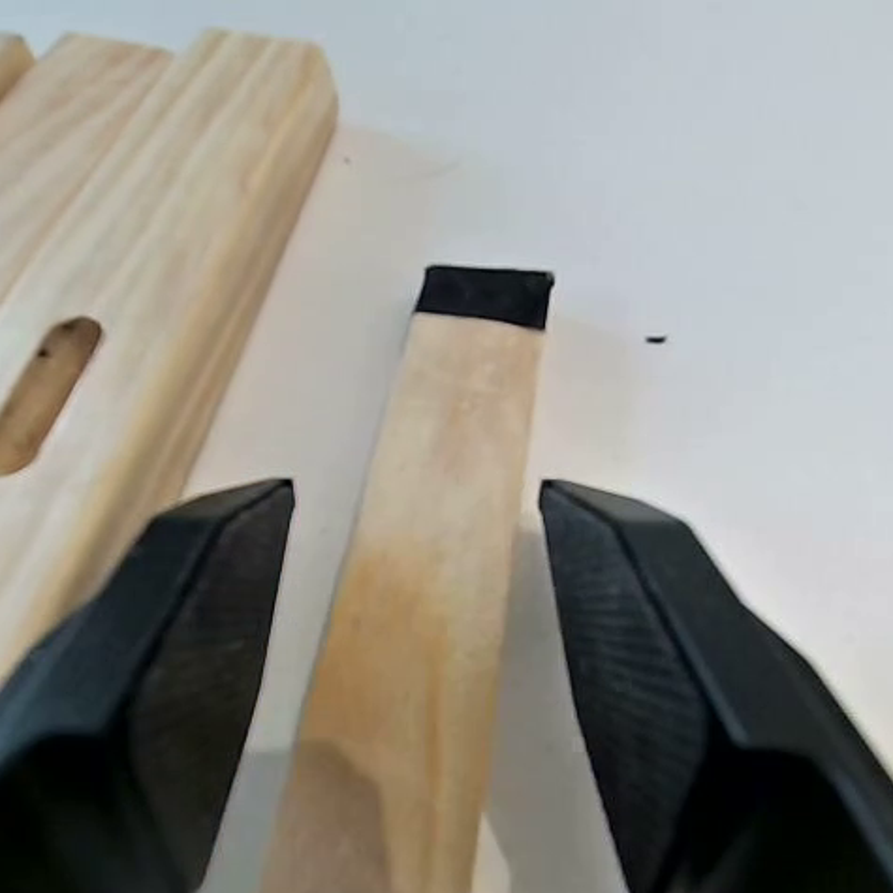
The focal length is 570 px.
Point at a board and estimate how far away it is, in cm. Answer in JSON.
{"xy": [376, 826], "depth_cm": 7.4}
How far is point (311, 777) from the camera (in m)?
0.078
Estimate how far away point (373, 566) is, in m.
0.091
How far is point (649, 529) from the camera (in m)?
0.071
